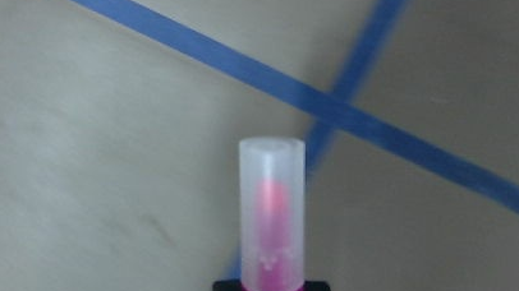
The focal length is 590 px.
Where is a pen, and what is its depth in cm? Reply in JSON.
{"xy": [270, 160], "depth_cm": 15.0}
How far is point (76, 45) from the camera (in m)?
0.243
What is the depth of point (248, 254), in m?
0.150
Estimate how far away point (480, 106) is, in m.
0.238
